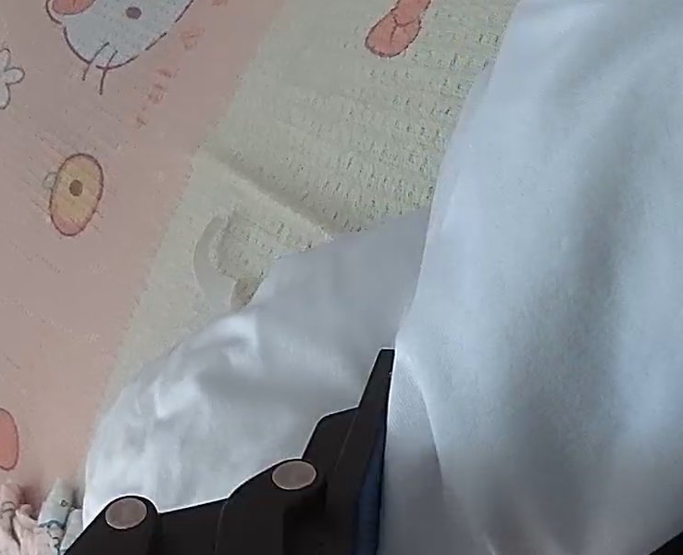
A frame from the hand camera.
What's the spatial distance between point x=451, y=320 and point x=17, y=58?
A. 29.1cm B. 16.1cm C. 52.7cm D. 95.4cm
C
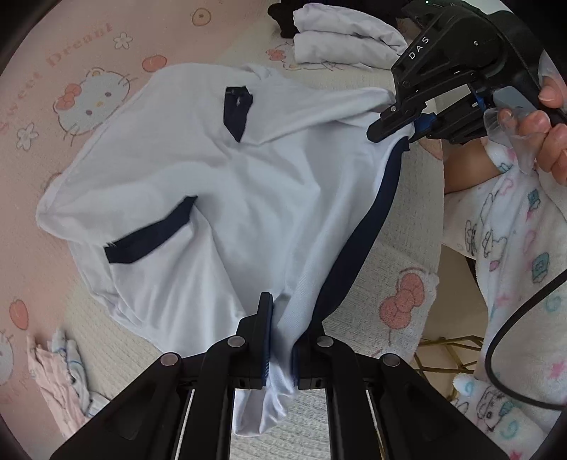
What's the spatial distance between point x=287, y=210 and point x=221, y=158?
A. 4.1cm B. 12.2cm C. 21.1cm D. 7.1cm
D
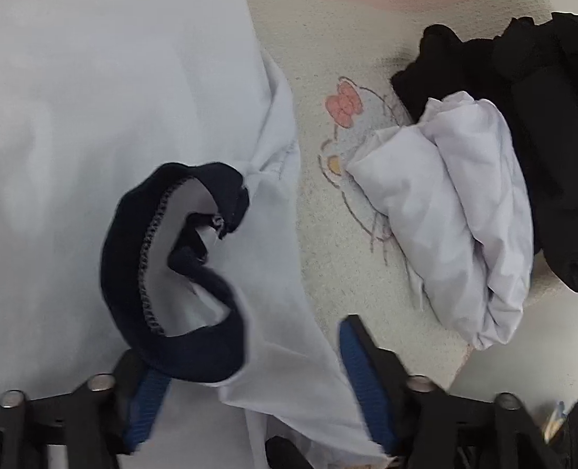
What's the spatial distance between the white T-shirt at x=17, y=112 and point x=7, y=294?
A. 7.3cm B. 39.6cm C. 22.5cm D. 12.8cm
A
